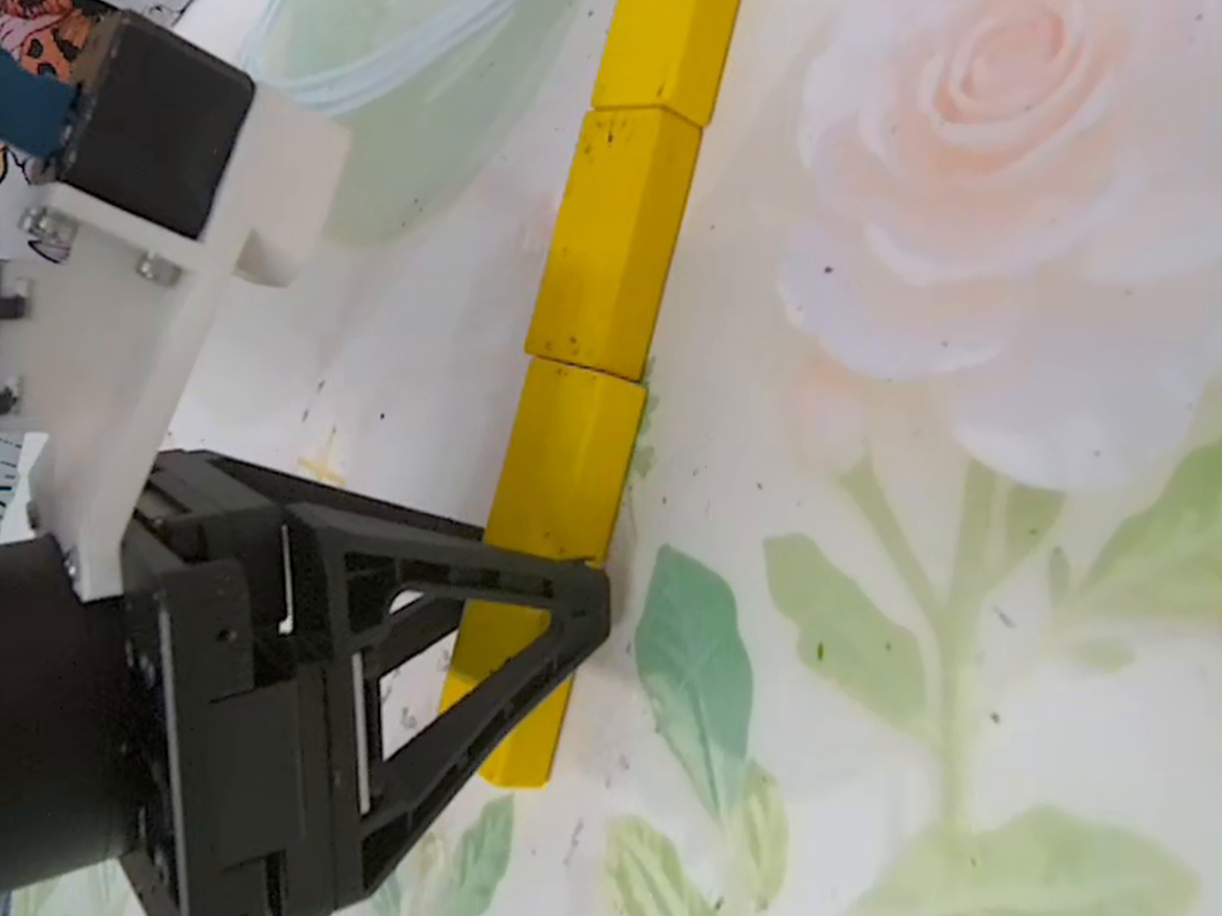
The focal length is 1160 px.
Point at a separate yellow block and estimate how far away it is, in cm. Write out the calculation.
Location: (621, 215)
Endpoints: (582, 366), (648, 107)
Size in pixels = √((648 - 582)² + (366 - 107)²) = 267 px
Actual size ≈ 6.1 cm
Distance = focal length × actual size / size in pixels = 1160 × 6.1 / 267 = 26.5 cm
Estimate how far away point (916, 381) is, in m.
0.224
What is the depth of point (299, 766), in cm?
19.8
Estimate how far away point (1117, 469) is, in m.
0.193
